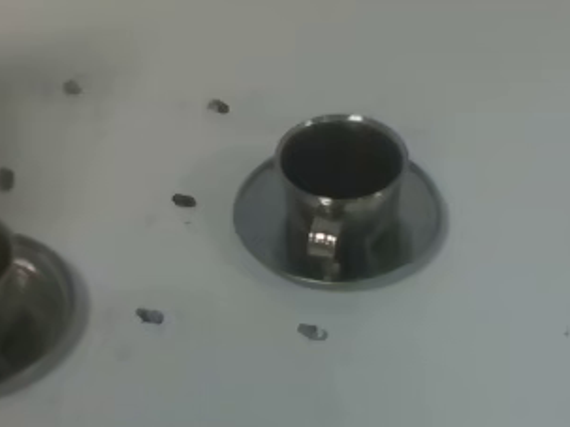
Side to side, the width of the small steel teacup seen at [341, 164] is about 5.4 centimetres.
